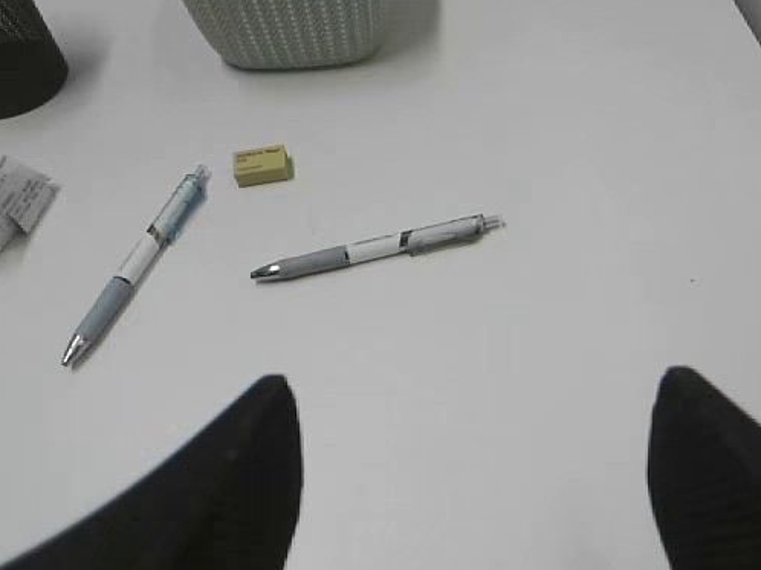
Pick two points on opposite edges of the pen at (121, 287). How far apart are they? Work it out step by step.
True size ≈ 14.5 cm
Opposite edges: (66, 364), (207, 169)
Size in pixels = sqrt((207 - 66)^2 + (364 - 169)^2) = 241 px
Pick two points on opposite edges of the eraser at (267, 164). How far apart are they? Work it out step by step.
True size ≈ 3.4 cm
Opposite edges: (235, 170), (290, 160)
Size in pixels = sqrt((290 - 235)^2 + (170 - 160)^2) = 56 px
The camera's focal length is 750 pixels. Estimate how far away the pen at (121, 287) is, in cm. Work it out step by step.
Distance from the camera = focal length * true size / size in pixels = 750 * 14.5 / 241 = 45.1 cm
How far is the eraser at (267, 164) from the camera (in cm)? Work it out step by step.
Distance from the camera = focal length * true size / size in pixels = 750 * 3.4 / 56 = 45.5 cm
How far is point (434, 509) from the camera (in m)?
0.34
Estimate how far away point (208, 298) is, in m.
0.41
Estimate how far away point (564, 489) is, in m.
0.35
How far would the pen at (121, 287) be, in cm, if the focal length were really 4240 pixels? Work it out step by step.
Distance from the camera = focal length * true size / size in pixels = 4240 * 14.5 / 241 = 255.1 cm
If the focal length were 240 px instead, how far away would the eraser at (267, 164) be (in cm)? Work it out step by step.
Distance from the camera = focal length * true size / size in pixels = 240 * 3.4 / 56 = 14.6 cm
